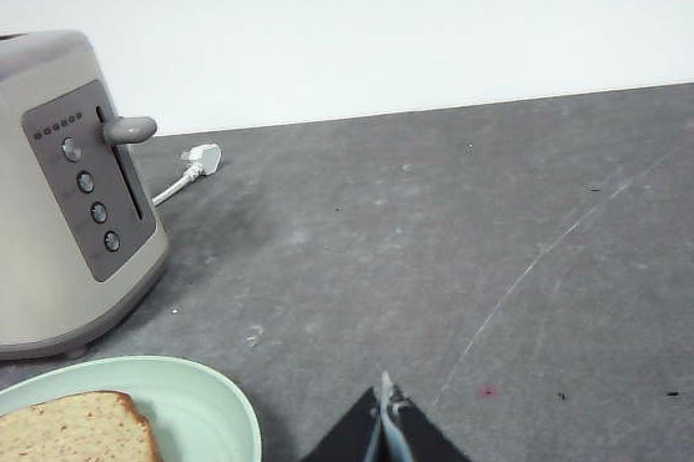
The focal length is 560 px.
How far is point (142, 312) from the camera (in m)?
0.41
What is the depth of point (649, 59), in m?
0.69
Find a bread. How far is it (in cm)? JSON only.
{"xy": [59, 460], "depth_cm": 26.9}
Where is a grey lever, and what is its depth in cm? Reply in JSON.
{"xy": [120, 131], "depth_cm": 36.6}
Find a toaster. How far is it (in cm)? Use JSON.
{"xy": [70, 244], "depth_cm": 34.2}
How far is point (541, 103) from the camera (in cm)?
71.2
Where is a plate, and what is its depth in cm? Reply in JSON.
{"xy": [201, 416], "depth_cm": 30.2}
